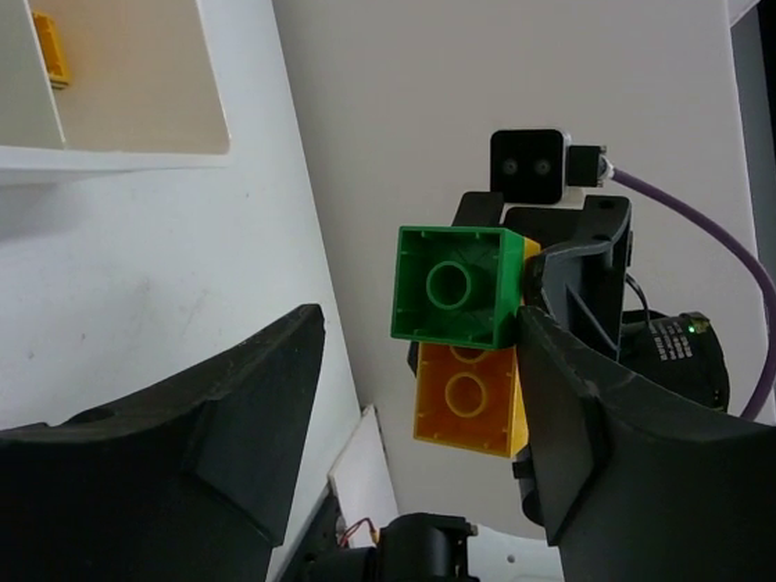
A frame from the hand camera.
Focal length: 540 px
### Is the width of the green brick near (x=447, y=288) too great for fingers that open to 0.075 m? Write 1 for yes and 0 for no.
0

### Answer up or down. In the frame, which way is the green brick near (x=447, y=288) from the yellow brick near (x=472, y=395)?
up

